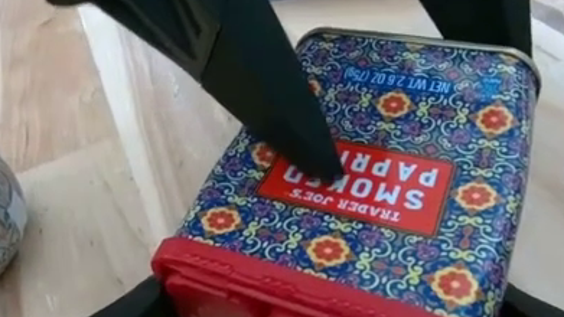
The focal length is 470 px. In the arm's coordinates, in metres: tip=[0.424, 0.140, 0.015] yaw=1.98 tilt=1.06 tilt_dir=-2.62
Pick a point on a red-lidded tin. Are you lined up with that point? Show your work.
Red-lidded tin: pixel (335, 280)
Going straight down, the gripper lands at: (333, 296)
Error right in the image ≈ 0.002 m
Error up in the image ≈ -0.010 m (measured in the arm's xy plane; from this camera angle, the point appears above the landing spot)
Image right, in the arm's axes = (cos(yaw), sin(yaw)) = (cos(1.98), sin(1.98)) = (-0.398, 0.917)
Image up, in the arm's axes = (-sin(yaw), cos(yaw)) = (-0.917, -0.398)
Move = error right × image right + error up × image up = 0.002 × (-0.398, 0.917) + (-0.010) × (-0.917, -0.398) = (0.008, 0.006) m
Goal = tip + move = (0.424, 0.140) + (0.008, 0.006) = (0.432, 0.146) m
Length of the move = √(0.008² + 0.006²) = 0.010 m
Lined up (within 0.02 m)? 0.010 < 0.02, so yes
